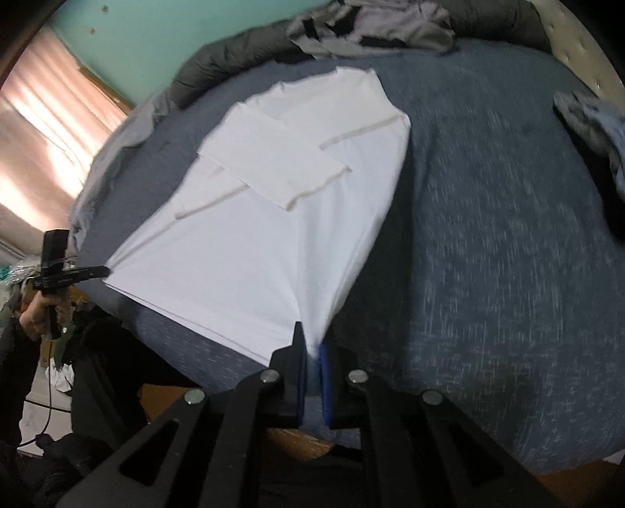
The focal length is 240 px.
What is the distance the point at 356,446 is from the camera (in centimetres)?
16.0

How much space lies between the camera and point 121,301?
41.4cm

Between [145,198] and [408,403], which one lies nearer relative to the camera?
[408,403]

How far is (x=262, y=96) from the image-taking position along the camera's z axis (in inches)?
21.05

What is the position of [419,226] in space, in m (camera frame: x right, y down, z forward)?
(0.111, -0.042, 0.226)

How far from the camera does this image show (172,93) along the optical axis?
33.32 inches

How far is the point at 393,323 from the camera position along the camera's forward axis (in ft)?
0.646

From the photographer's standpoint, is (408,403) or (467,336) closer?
(408,403)

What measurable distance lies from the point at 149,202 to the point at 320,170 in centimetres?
52.2

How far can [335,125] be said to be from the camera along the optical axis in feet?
1.167

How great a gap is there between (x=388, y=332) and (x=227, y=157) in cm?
45.0

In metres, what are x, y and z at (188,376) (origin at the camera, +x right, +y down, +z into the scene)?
(-0.160, 0.141, 0.257)

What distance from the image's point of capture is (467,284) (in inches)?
7.19

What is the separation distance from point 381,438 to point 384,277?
17.8cm

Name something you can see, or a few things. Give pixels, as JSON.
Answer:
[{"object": "pink curtain", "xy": [51, 129]}, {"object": "shirt", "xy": [273, 203]}]

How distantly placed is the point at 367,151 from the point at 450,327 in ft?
0.785

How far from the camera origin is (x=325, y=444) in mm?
176

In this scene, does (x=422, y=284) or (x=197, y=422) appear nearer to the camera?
(x=197, y=422)
